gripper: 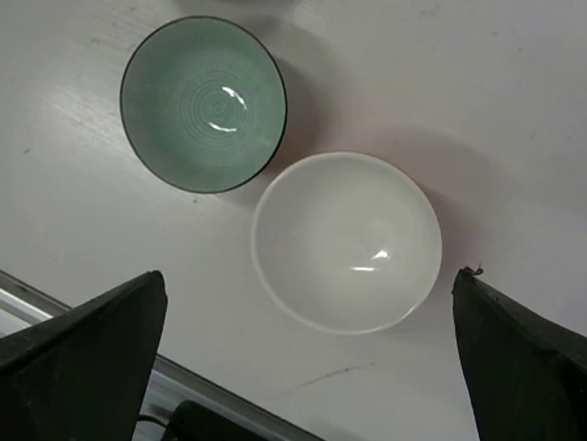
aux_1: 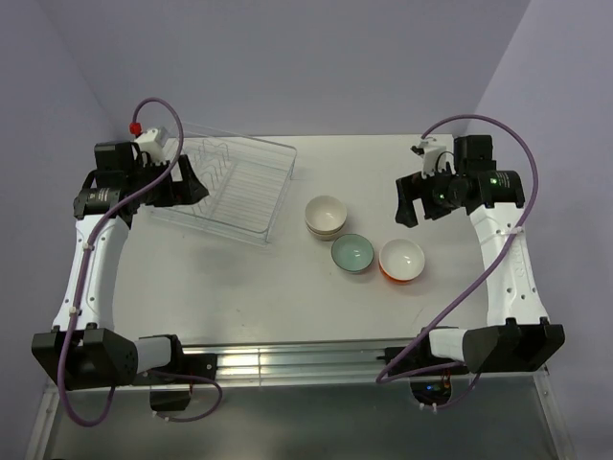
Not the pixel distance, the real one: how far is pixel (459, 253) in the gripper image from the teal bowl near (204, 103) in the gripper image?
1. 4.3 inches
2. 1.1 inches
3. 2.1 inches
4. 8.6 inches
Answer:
4
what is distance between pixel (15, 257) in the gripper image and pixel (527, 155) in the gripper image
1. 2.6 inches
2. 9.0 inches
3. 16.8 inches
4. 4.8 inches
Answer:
3
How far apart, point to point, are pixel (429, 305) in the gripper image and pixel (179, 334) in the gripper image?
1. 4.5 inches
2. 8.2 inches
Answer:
2
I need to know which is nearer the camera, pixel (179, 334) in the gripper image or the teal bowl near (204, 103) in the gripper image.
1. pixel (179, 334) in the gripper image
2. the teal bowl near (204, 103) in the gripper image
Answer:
2
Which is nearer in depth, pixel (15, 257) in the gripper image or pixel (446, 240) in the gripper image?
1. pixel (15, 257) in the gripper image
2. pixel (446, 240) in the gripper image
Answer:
2
